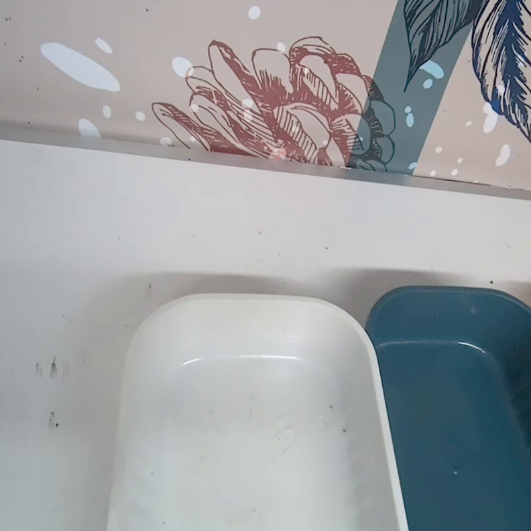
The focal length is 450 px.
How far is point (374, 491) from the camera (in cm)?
29.5
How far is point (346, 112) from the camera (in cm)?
49.9
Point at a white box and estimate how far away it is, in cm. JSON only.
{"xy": [241, 418], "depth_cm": 33.5}
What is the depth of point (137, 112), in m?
0.461
